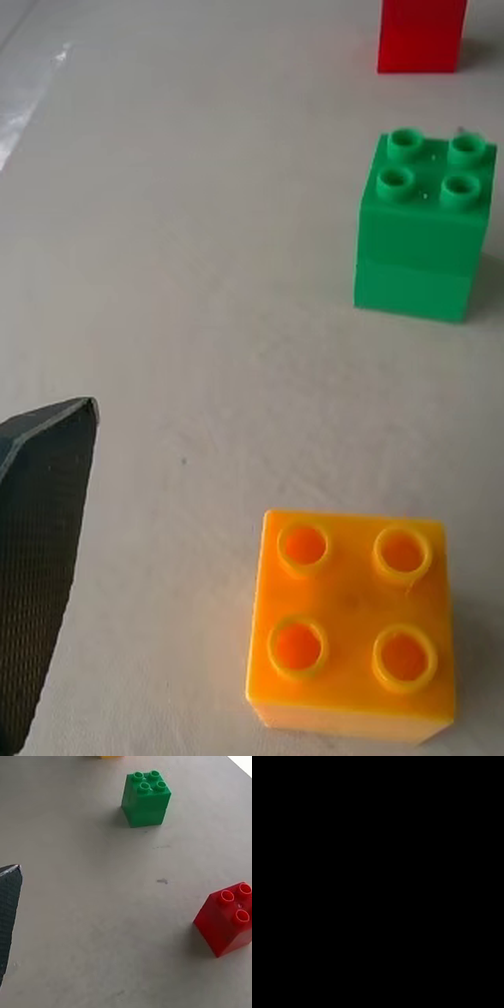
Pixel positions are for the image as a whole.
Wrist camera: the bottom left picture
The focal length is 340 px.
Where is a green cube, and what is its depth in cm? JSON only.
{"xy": [146, 798], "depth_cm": 27.8}
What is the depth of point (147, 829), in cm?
30.0
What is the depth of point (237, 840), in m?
0.30
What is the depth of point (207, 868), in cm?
27.8
